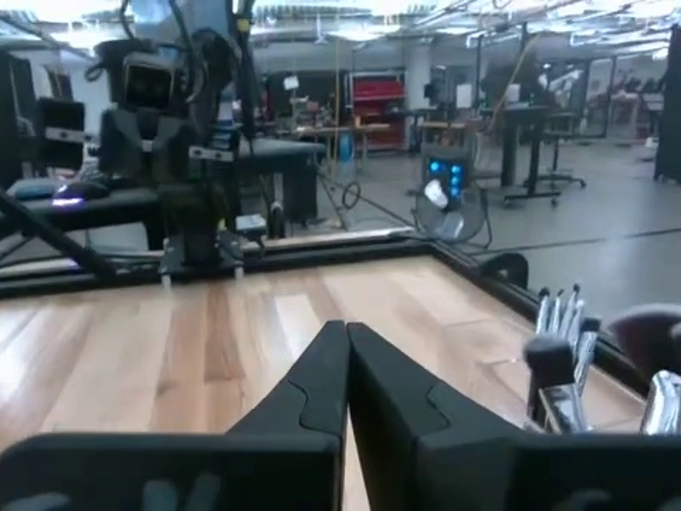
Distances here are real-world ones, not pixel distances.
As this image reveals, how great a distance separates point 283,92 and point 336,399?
459.5 centimetres

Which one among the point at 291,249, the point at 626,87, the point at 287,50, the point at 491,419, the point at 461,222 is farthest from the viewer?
the point at 626,87

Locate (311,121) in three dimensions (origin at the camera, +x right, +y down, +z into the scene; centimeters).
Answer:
(-28.9, -129.4, 444.8)

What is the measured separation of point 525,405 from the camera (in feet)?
1.265

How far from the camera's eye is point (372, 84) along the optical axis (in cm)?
447.6

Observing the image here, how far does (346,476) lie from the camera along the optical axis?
311 mm

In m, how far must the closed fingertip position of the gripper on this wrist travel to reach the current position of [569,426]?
0.171

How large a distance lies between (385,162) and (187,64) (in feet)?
13.790

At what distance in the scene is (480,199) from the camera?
3562 millimetres

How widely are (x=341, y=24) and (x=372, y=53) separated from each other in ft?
1.278

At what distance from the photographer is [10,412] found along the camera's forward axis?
369 mm

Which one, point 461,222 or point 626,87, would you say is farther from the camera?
point 626,87

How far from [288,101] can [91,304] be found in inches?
160.98

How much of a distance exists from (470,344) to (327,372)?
433 mm

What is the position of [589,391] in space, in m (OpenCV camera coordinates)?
(0.209, 0.114, 0.405)

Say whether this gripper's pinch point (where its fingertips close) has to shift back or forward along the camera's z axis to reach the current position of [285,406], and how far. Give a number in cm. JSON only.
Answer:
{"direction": "back", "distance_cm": 4.5}

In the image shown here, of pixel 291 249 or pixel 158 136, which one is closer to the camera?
pixel 158 136

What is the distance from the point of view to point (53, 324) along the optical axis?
0.535m

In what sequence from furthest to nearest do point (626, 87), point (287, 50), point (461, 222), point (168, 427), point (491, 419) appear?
point (626, 87) > point (287, 50) > point (461, 222) > point (168, 427) > point (491, 419)

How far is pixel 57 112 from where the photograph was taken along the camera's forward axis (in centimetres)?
39.7

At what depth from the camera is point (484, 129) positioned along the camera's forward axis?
4603mm

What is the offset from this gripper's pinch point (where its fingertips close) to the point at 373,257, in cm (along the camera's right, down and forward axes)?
(5.0, -1.6, 63.3)

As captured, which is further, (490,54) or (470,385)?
(490,54)

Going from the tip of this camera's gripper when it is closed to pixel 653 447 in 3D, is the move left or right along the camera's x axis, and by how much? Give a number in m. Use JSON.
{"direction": "right", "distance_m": 0.023}

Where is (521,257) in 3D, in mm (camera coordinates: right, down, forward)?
(240, 3, 638)

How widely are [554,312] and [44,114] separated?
0.445 m

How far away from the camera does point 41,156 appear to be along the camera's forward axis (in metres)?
0.401
